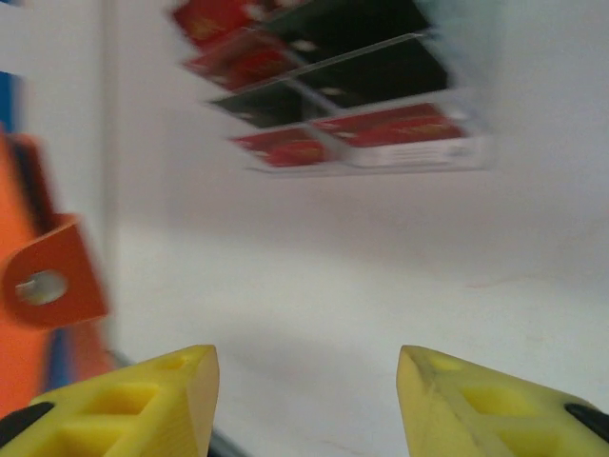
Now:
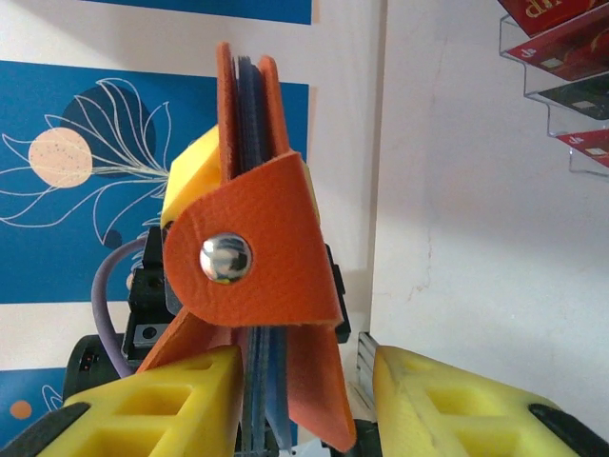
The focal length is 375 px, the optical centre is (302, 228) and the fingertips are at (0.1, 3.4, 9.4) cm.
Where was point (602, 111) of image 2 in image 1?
[261, 122]
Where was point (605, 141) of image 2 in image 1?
[266, 145]
